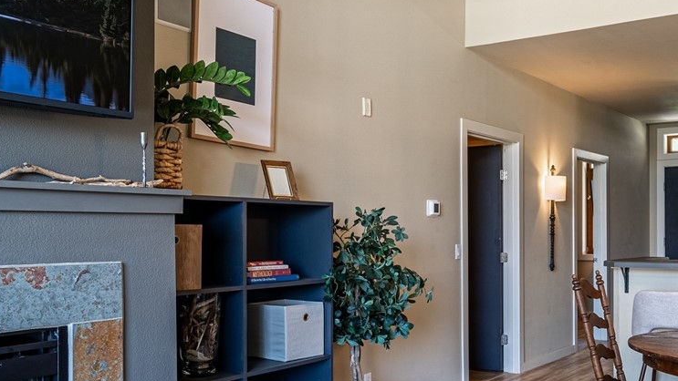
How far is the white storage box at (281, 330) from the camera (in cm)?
352.5
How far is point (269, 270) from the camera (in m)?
3.48
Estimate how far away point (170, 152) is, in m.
2.83
